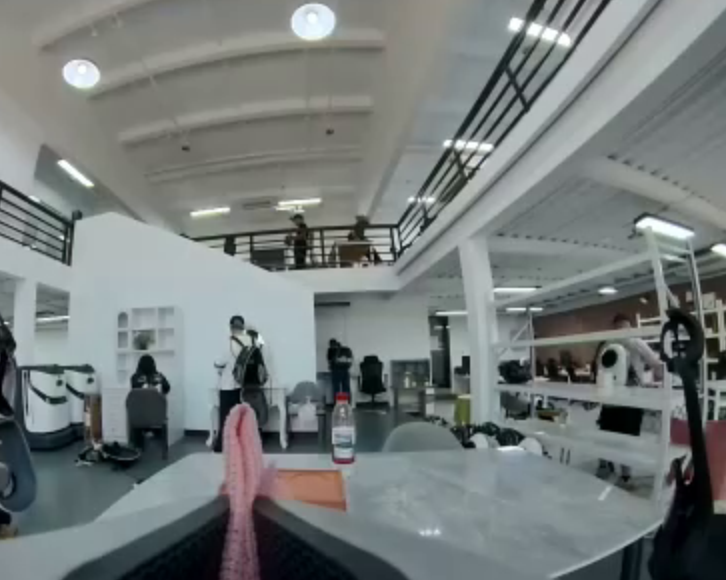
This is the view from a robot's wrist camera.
distance from the cloth seen at (x=237, y=573) to the point at (x=135, y=91): 656 cm
which farther the cloth seen at (x=237, y=573) vs the point at (x=483, y=335): the point at (x=483, y=335)
d(the point at (x=277, y=75), the box seen at (x=313, y=491)): 586 cm
the point at (x=373, y=187) distance from the point at (x=275, y=351): 410 cm
depth at the point at (x=167, y=111): 450 cm
the box seen at (x=313, y=491) z-depth: 49 cm
